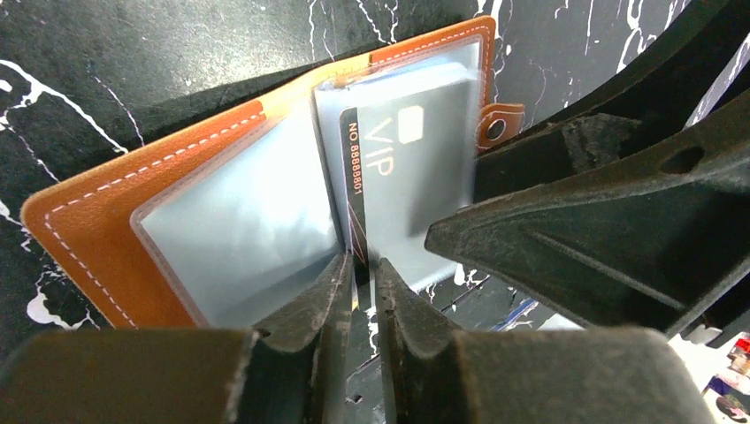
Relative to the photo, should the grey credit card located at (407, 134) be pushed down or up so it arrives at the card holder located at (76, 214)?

Down

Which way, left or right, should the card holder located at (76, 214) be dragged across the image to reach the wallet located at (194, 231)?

Right

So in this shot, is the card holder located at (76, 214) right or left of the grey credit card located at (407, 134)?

Left

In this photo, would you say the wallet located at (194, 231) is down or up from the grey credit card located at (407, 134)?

Down

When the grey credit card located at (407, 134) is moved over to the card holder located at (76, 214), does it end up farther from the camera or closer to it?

Closer

